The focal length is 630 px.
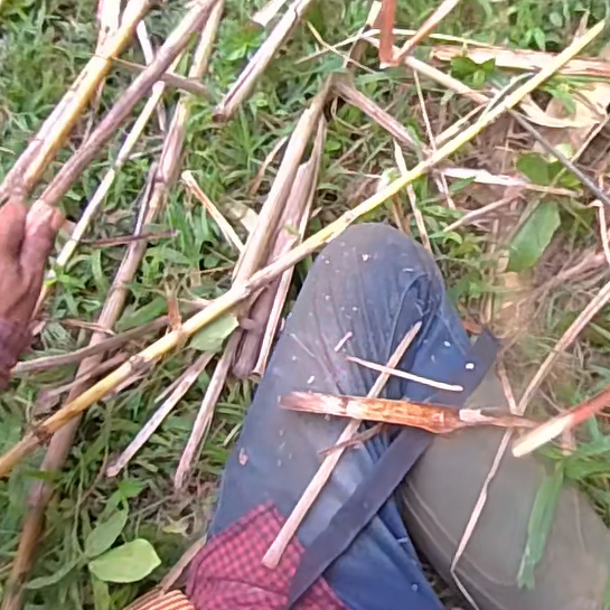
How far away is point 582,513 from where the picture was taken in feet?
1.872

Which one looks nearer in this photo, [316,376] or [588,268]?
[316,376]

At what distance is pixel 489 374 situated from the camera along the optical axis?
0.581m

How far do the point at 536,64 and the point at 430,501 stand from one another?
0.448m

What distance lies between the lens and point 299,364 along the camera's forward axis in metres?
0.555

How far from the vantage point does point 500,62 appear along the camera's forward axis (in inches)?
25.48

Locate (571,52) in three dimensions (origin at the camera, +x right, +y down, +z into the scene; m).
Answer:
(0.279, -0.265, 0.642)

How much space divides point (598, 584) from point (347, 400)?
0.256 metres

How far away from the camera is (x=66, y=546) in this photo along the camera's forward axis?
57.2 cm

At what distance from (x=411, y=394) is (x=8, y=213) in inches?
13.81

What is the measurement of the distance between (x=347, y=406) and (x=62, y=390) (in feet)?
0.882

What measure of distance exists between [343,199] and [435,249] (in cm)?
11.5

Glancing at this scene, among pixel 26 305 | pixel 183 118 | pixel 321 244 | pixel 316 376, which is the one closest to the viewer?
pixel 26 305

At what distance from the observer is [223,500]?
57.7 cm

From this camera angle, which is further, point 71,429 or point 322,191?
point 322,191

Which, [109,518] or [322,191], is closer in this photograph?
[109,518]

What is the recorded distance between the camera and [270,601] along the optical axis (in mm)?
507

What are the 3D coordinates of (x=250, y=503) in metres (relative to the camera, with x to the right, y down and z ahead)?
(-0.045, 0.163, 0.541)

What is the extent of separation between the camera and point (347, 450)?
53.6 centimetres

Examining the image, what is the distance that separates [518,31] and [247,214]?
0.359 m

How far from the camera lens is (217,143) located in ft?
2.164

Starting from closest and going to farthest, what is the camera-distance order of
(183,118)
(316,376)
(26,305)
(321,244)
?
(26,305), (316,376), (321,244), (183,118)

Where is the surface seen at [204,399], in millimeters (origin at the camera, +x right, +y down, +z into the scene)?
(-94, 86, 600)
